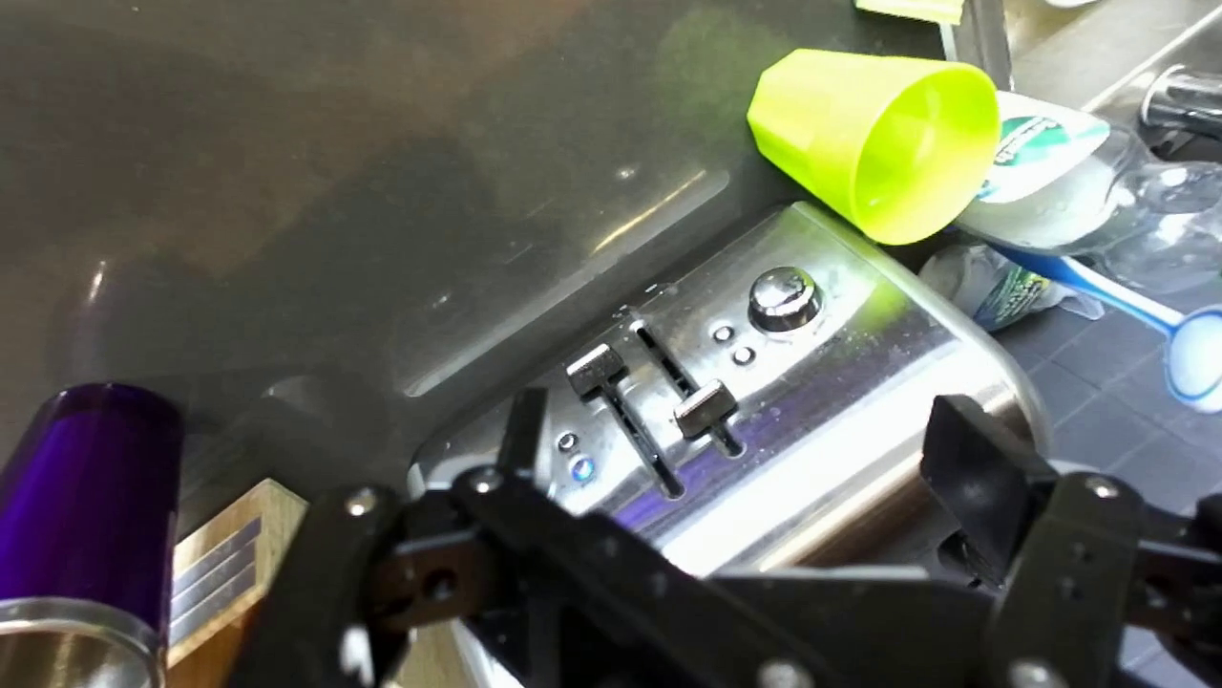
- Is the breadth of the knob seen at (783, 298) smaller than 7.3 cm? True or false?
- True
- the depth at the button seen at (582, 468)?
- The button seen at (582, 468) has a depth from the camera of 35.1 cm.
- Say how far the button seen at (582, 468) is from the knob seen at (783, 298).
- The button seen at (582, 468) and the knob seen at (783, 298) are 13.2 cm apart.
